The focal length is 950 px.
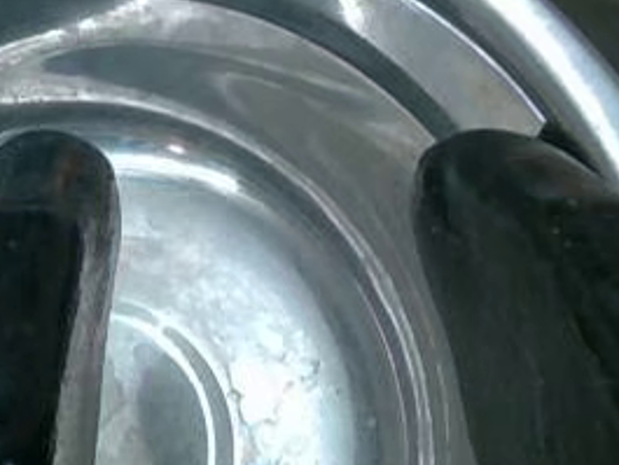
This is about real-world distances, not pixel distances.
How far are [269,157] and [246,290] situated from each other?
0.020 m

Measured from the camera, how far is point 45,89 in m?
0.138

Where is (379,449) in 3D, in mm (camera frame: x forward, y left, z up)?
(131, -9, -29)

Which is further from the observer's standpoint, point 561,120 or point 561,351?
point 561,120

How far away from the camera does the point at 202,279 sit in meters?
0.141

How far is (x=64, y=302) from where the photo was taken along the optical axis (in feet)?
0.214

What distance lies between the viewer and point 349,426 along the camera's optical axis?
13.3cm

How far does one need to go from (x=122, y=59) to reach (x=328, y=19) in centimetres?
3.3

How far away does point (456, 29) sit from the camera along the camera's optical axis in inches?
4.34

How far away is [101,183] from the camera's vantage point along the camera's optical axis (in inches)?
3.47

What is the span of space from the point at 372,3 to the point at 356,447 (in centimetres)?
5.9

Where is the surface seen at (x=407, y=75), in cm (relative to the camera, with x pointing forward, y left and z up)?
(11.6, -1.1, 1.9)

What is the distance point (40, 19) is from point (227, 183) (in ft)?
0.119

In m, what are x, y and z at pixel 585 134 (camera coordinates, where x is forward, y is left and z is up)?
(0.099, -0.027, 0.010)

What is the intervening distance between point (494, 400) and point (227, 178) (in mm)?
66

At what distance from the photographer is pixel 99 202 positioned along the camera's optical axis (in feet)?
0.273

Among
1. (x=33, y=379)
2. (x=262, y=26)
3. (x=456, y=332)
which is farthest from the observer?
(x=262, y=26)

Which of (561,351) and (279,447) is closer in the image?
(561,351)

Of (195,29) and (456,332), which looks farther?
(195,29)

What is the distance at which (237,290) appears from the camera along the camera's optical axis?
14.0cm

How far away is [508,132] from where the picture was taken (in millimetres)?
98

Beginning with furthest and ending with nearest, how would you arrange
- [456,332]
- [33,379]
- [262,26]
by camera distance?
[262,26], [456,332], [33,379]
